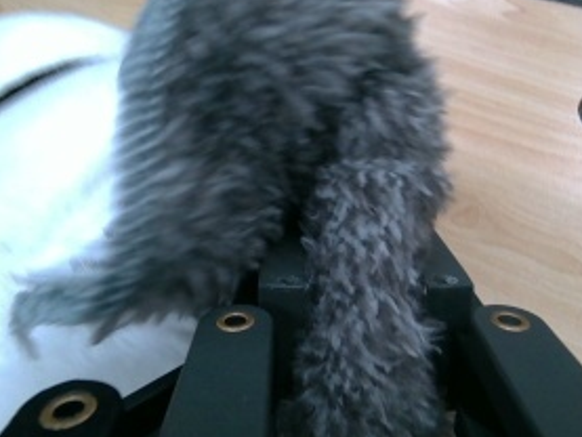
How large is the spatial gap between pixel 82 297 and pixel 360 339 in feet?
0.17

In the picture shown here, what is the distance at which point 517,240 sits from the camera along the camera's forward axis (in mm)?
213

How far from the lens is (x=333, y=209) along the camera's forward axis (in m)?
0.08

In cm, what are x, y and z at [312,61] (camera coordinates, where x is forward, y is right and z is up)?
(8.6, 0.4, 2.9)

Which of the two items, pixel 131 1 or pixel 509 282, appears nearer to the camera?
pixel 509 282

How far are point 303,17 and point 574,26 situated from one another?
28.5 cm

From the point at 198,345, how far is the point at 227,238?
2.5cm

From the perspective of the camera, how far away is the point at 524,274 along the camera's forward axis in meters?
0.20

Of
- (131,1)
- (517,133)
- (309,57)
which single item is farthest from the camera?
(131,1)

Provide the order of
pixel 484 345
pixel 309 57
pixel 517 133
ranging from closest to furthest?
pixel 484 345, pixel 309 57, pixel 517 133

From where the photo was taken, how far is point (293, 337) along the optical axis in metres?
0.08

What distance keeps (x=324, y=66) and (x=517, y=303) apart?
0.16m

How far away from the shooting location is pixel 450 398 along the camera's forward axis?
0.07m

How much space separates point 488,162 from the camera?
0.24 meters

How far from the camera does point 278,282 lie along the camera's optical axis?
3.11 inches

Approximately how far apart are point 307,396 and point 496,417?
28 mm

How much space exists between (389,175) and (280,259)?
0.083 ft

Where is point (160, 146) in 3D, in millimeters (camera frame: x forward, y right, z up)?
(86, -24, 13)

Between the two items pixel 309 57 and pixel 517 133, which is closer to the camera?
pixel 309 57

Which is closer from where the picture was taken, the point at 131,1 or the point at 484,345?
the point at 484,345

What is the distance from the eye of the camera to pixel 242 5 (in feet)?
0.28

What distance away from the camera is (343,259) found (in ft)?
0.26

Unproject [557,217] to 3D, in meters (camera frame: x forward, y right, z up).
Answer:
(0.215, 0.129, 0.000)
